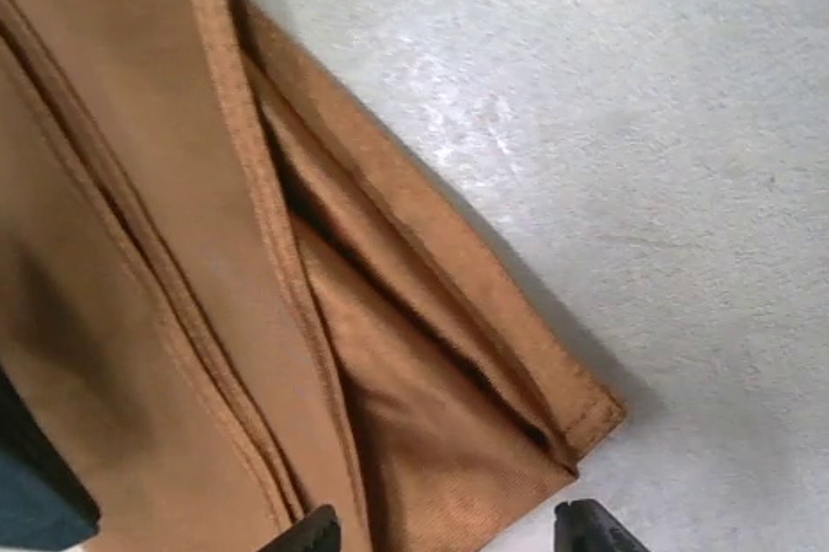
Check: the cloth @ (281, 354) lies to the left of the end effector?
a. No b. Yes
b
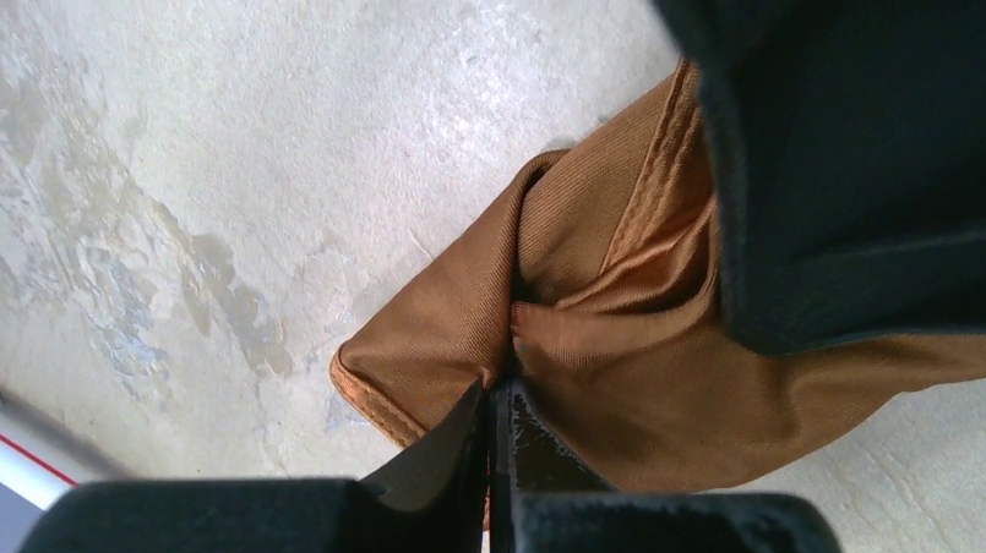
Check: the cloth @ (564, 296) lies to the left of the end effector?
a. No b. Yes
a
